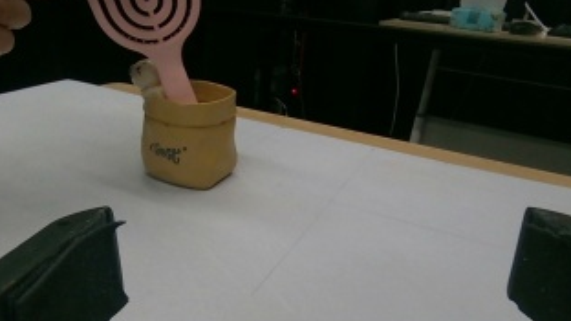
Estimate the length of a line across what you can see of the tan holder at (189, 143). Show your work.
True size ~ 7.5 cm
Edges: (143, 134), (233, 134)
Size in the image = 233 - 143 = 90 px
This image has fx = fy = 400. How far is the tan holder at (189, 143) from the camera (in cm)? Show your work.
Distance from the camera = focal length * true size / size in the image = 400 * 7.5 / 90 = 33.3 cm
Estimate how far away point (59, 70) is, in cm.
129.0
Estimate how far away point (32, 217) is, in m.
0.293
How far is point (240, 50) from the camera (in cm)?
162.0
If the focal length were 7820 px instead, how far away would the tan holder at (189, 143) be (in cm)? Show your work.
Distance from the camera = focal length * true size / size in the image = 7820 * 7.5 / 90 = 651.7 cm
